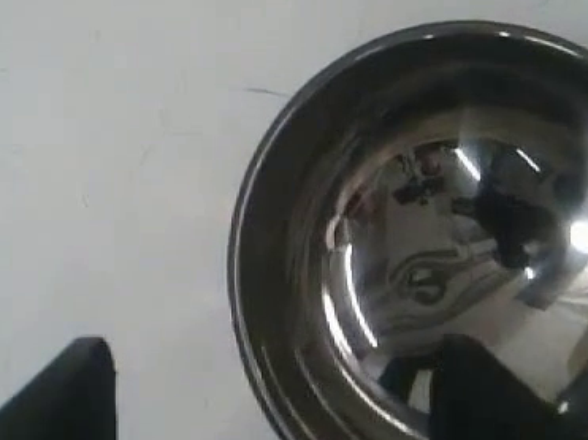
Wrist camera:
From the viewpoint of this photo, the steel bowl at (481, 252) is 0.198 m away.
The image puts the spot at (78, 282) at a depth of 0.229 m.
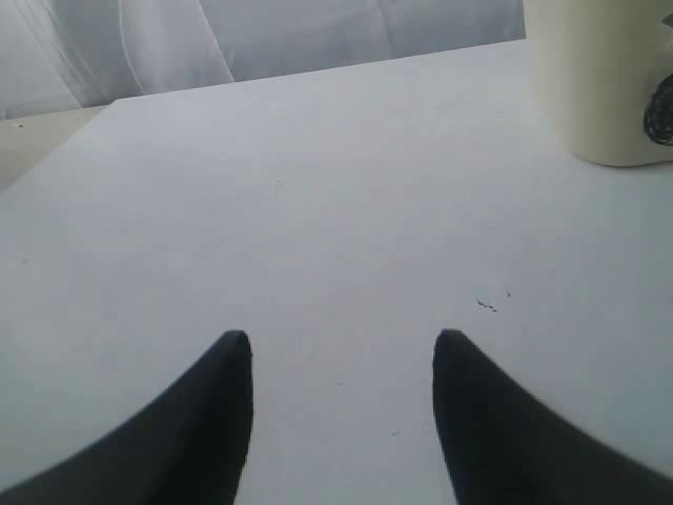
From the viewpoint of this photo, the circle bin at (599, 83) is 0.355 m away.
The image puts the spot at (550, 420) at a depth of 0.081 m.
